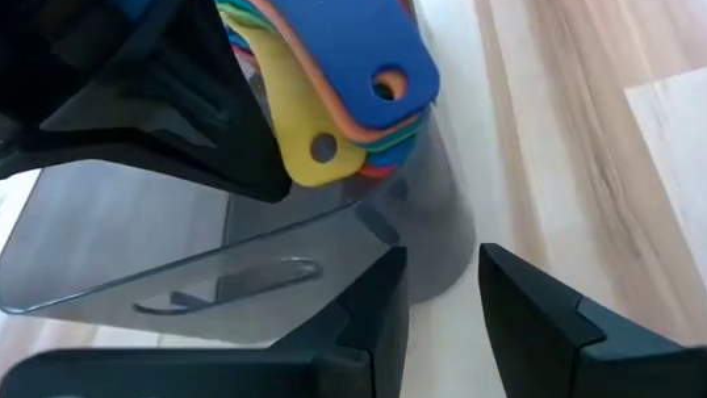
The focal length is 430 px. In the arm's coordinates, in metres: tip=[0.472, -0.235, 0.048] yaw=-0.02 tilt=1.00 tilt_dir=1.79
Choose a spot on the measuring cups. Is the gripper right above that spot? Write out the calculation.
Measuring cups: at (331, 28)
Going straight down, the gripper lands at: (478, 322)
Gap right in the picture ≈ -0.020 m
Gap up in the picture ≈ 0.065 m
Picture right, in the arm's axes = (cos(yaw), sin(yaw)) = (cos(-0.02), sin(-0.02)) = (1.000, -0.020)
Picture up, in the arm's axes = (-sin(yaw), cos(yaw)) = (0.020, 1.000)
Move = gap right · picture right + gap up · picture up = -0.020 · (1.000, -0.020) + 0.065 · (0.020, 1.000) = (-0.019, 0.065) m
Goal = tip + move = (0.472, -0.235) + (-0.019, 0.065) = (0.453, -0.170) m
Distance to move = √((-0.019)² + 0.065²) = 0.068 m
Lined up (within 0.02 m)? 0.068 ≥ 0.02, so no
